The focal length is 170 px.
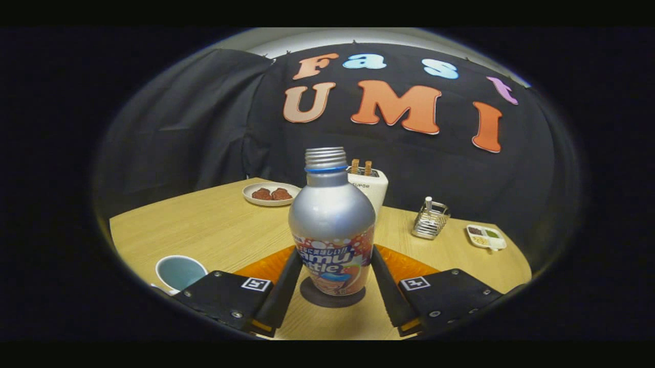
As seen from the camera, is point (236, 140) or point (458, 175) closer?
point (458, 175)

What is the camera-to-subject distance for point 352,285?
13.1 centimetres

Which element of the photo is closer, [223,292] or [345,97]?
[223,292]

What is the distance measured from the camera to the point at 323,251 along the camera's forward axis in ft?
0.35

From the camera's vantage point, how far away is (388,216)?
516 mm

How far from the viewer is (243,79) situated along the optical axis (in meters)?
0.61

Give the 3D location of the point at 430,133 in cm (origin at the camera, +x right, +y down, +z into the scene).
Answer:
(39.0, -26.5, 55.3)

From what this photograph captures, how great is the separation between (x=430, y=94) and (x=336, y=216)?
73.7cm

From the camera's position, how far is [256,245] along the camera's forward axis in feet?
0.94

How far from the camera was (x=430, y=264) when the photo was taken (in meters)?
0.28

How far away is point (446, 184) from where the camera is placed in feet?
1.90

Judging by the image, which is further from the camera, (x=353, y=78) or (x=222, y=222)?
(x=353, y=78)

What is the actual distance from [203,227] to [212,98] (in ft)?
2.33

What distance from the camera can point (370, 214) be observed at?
4.46 inches

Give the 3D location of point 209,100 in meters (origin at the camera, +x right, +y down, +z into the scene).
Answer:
(-0.590, -0.495, 0.519)

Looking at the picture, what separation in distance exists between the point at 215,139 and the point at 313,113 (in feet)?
1.66

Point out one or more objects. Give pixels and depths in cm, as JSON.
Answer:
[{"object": "bottle", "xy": [332, 214], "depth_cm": 10.1}]

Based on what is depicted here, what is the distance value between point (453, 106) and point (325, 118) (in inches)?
23.08
